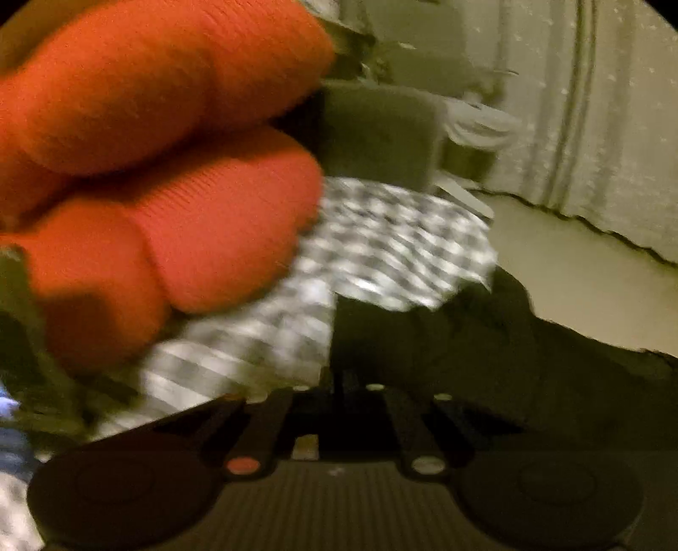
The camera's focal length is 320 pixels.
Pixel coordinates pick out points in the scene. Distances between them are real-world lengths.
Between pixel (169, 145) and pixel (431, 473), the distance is 8.8 inches.
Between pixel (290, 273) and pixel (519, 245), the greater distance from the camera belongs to pixel (519, 245).
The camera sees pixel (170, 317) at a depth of 7.6 inches.
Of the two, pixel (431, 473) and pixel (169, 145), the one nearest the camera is pixel (431, 473).
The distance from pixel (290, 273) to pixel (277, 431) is 7.5 inches.
